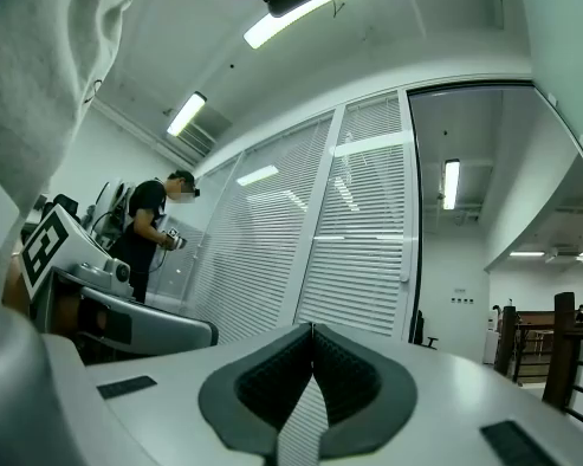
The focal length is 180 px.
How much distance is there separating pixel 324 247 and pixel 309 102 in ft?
5.005

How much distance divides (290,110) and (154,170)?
3406 millimetres

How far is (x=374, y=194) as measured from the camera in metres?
0.698

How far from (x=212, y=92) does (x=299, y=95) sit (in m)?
1.914

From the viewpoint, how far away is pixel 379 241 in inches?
23.90

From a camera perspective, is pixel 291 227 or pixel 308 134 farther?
pixel 308 134

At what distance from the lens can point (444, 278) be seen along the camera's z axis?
124.50 inches

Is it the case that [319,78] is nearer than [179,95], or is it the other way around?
[319,78]

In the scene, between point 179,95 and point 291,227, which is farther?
point 179,95

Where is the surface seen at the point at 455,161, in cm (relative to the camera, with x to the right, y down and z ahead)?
(211.7, -95.5, 167.2)

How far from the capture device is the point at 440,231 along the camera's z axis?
11.803 ft

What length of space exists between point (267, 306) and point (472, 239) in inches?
190.61

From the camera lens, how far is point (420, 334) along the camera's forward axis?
2.920m

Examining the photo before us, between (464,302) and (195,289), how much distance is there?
4737 millimetres

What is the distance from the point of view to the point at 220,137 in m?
3.219

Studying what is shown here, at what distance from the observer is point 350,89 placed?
46.35 inches

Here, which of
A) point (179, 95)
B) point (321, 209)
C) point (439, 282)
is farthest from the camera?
point (439, 282)

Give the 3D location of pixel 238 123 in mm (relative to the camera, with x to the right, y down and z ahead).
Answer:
(-973, -1924, 2847)

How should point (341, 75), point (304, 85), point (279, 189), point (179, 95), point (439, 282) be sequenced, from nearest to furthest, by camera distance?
point (279, 189) < point (341, 75) < point (304, 85) < point (179, 95) < point (439, 282)

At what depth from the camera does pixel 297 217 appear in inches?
36.28

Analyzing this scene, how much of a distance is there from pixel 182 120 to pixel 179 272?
7.340 feet

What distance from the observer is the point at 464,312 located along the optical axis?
2568 mm

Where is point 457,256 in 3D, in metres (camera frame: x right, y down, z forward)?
(3.831, 0.544, 3.126)
